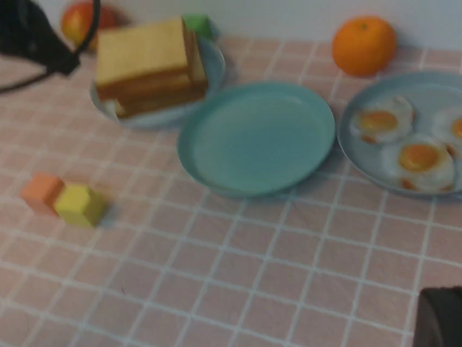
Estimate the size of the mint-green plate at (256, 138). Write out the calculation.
True size ≈ 18.6 cm
Opposite edges: (180, 160), (333, 118)
Size in pixels = sqrt((333 - 180)^2 + (160 - 118)^2) = 159 px
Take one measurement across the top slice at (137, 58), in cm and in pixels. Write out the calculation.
True size ≈ 11.5 cm
Opposite edges: (97, 66), (190, 49)
Size in pixels = sqrt((190 - 97)^2 + (66 - 49)^2) = 95 px
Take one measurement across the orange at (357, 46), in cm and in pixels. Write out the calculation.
True size ≈ 7.9 cm
Opposite edges: (332, 46), (396, 46)
Size in pixels = 396 - 332 = 64 px
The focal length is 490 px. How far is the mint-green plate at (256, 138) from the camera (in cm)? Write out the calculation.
Depth = focal length * true size / size in pixels = 490 * 18.6 / 159 = 57.3 cm
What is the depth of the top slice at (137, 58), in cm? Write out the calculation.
Depth = focal length * true size / size in pixels = 490 * 11.5 / 95 = 59.3 cm
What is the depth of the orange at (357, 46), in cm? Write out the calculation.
Depth = focal length * true size / size in pixels = 490 * 7.9 / 64 = 60.5 cm
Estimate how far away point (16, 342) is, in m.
0.482
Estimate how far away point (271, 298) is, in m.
0.471
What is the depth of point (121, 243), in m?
0.535
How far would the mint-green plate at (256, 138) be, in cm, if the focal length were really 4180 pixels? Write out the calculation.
Depth = focal length * true size / size in pixels = 4180 * 18.6 / 159 = 489.0 cm
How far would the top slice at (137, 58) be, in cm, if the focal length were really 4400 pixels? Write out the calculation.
Depth = focal length * true size / size in pixels = 4400 * 11.5 / 95 = 532.6 cm
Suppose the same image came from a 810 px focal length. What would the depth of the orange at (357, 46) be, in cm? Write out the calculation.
Depth = focal length * true size / size in pixels = 810 * 7.9 / 64 = 100.0 cm
